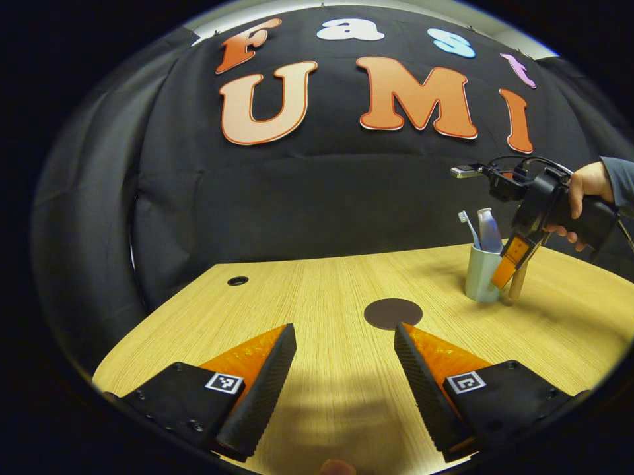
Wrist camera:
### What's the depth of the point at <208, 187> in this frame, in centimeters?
60.2

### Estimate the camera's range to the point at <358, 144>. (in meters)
0.537

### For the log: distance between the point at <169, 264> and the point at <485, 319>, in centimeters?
81.1

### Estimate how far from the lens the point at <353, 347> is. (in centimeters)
26.2

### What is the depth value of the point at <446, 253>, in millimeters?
572

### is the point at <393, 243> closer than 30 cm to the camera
No

